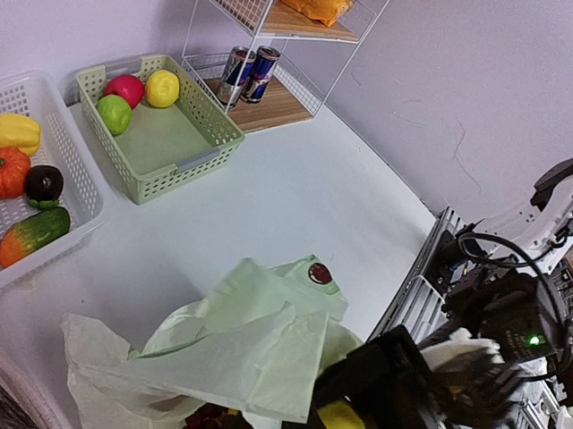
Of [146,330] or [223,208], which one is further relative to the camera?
[223,208]

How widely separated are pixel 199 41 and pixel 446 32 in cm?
60.4

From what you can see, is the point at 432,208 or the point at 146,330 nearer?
the point at 146,330

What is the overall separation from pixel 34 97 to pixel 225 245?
1.422ft

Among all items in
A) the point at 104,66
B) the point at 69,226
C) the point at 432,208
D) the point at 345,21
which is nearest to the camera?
the point at 69,226

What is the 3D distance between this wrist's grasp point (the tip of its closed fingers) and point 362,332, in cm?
44.9

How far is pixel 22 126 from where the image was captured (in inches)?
14.13

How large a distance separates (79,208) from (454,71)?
2.704ft

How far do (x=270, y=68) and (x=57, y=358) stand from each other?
647 millimetres

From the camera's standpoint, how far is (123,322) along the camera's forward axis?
34.9cm

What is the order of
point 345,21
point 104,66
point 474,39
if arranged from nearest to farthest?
point 104,66 < point 474,39 < point 345,21

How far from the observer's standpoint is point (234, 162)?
0.58 metres

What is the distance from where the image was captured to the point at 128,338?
0.34 meters

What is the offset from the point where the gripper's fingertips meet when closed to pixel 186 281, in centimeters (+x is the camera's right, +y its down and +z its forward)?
(-13.2, 5.2, 32.6)

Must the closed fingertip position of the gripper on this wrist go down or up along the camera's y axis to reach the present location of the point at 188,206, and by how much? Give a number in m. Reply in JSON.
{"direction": "up", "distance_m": 0.059}

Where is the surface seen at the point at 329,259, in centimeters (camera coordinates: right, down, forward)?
(9.2, 9.1, 54.4)

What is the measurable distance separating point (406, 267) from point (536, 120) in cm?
48.3

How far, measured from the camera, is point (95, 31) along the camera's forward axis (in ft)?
1.42

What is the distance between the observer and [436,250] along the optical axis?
2.185 feet

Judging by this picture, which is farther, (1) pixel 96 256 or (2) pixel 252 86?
(2) pixel 252 86

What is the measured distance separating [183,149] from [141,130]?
9.1 cm

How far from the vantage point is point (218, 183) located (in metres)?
0.54

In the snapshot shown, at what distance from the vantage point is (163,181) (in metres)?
0.44

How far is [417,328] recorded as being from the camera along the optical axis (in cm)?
52.2

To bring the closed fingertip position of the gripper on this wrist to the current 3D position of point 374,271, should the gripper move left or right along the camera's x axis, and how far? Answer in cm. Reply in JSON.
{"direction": "right", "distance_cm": 19.0}

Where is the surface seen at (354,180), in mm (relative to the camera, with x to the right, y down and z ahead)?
(178, -70, 701)

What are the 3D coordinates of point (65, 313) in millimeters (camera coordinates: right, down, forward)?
(-280, 137, 319)
